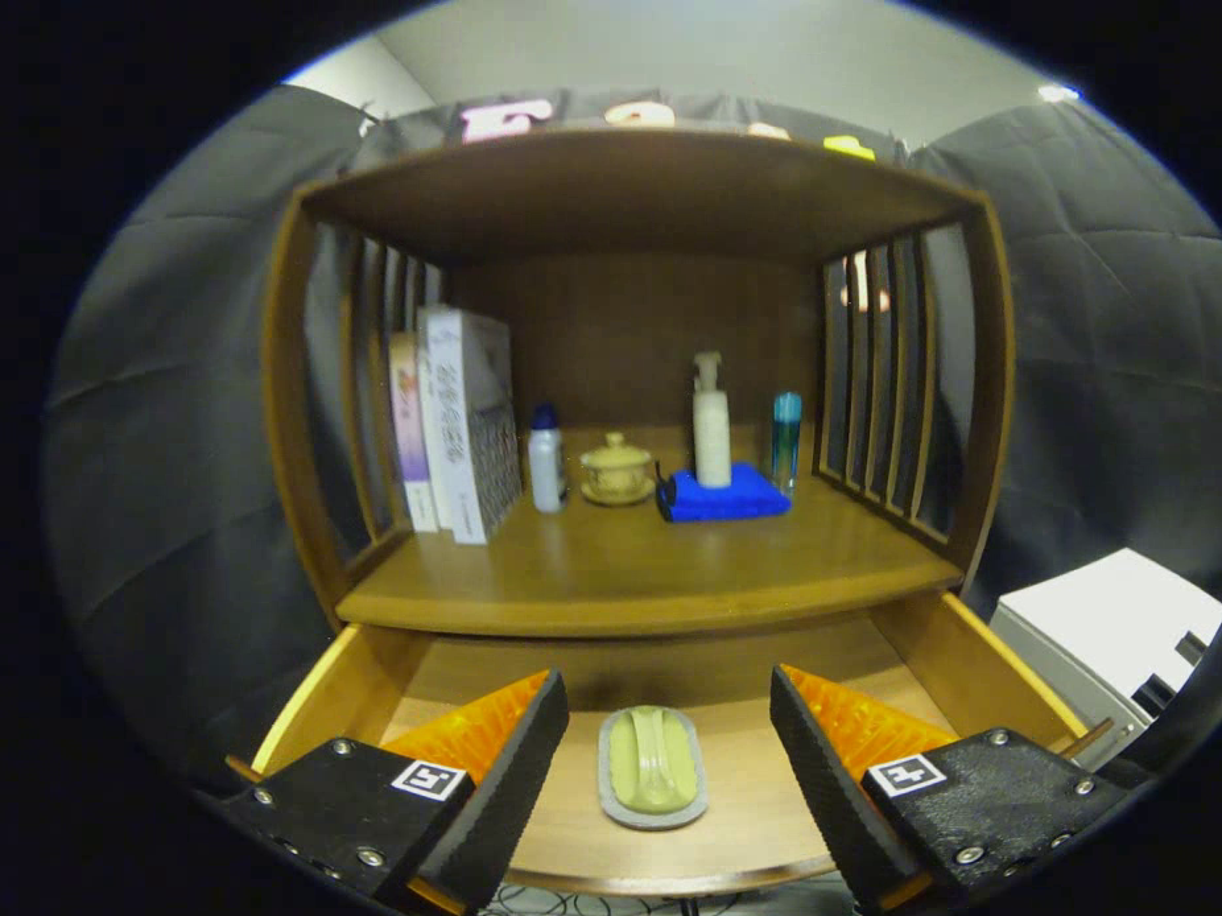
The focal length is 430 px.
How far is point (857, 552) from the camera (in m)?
0.359
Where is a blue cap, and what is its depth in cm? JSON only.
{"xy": [545, 417], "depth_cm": 43.5}
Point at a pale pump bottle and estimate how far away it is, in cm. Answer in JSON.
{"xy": [711, 423], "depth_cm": 49.1}
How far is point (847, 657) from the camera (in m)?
0.361
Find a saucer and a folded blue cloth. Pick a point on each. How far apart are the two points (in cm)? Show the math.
Saucer: at (618, 500), depth ≈ 48.2 cm
Folded blue cloth: at (726, 496), depth ≈ 45.8 cm
Gap in the image plane ≈ 11.8 cm
Depth gap = 48.2 - 45.8 = 2.4 cm
Distance = √(gap in the image plane² + depth gap²) = √(11.8² + 2.4²) = 12.0 cm
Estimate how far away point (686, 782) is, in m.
0.221
